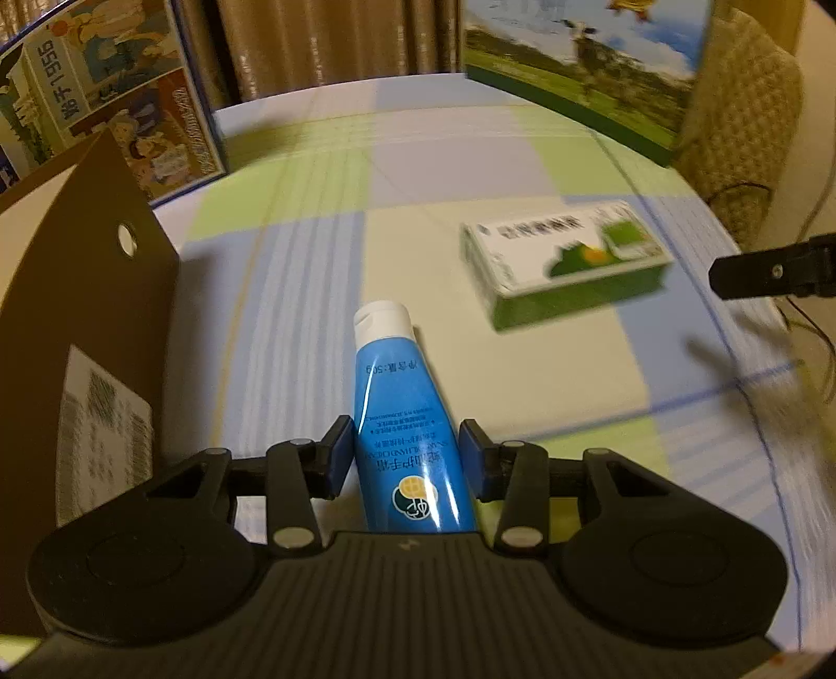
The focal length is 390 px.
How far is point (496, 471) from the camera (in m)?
0.103
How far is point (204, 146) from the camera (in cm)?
28.0
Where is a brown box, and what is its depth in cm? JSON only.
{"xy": [88, 260], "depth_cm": 13.5}
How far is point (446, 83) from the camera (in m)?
0.411
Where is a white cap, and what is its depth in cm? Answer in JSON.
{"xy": [381, 319], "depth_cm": 16.9}
